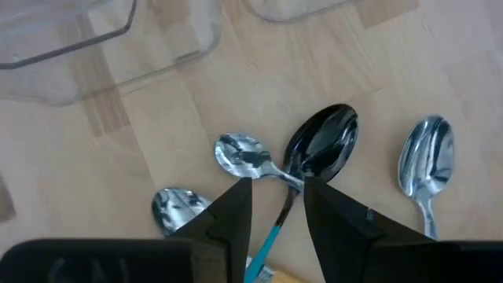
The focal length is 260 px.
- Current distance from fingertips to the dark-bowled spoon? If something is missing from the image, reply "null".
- 65 millimeters
